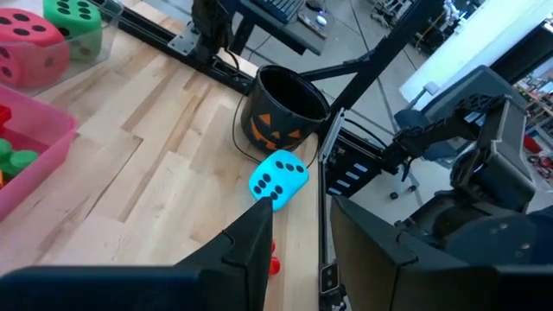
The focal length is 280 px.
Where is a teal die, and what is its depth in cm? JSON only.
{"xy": [279, 177], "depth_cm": 47.9}
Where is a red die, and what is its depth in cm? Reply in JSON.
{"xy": [33, 46], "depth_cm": 38.4}
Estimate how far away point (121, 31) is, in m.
0.637
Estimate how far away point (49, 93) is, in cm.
44.5
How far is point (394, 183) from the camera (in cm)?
262.7
